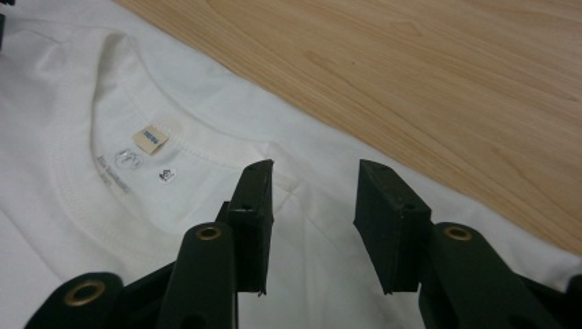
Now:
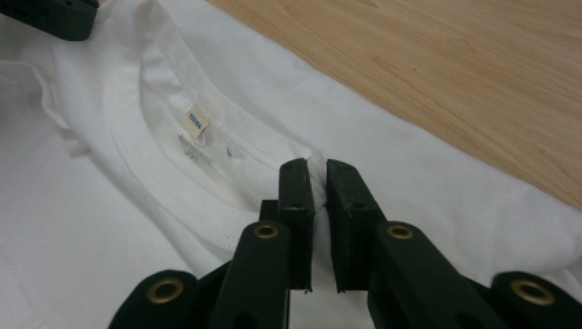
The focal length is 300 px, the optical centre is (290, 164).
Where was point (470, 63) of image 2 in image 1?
[416, 51]
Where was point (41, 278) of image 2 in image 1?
out of view
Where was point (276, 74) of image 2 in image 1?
[188, 84]
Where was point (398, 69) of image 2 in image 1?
[334, 64]
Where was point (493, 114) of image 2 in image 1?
[442, 110]
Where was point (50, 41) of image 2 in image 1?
out of view
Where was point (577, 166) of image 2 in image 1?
[534, 166]
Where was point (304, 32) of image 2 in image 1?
[226, 28]
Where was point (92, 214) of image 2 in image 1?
out of view
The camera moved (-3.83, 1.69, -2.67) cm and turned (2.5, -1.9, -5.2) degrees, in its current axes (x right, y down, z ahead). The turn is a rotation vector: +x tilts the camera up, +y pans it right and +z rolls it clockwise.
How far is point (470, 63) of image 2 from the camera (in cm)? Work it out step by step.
Same point in image 1: (416, 51)
Lens distortion: small
Corrected for the turn = (416, 51) rotated by (-2.5, 1.9, 5.2) degrees = (435, 76)
Parallax in x = 435 − 470 = -35 px
Pixels from centre = 435 − 290 = 145 px
Depth = (focal length × move right − pixels from centre × move ahead) ÷ parallax = (300 × (-3.83) − 145 × (-2.67)) ÷ (-35) = (-1149 − (-387.15)) ÷ (-35) = -761.85 ÷ (-35) = 21.8 cm
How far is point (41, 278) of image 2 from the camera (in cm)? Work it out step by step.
Same point in image 1: out of view, so can't triangulate
Depth by eye ≈ 14.1 cm
